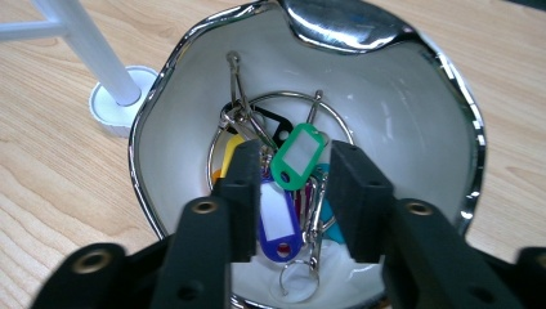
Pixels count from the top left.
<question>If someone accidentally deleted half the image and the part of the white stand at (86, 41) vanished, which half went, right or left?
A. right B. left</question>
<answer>B. left</answer>
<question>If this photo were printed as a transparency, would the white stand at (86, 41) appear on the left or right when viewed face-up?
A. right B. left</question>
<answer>B. left</answer>
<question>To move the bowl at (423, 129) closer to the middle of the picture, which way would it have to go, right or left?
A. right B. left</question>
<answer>B. left</answer>
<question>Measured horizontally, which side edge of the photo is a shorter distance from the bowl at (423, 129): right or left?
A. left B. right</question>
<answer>B. right</answer>
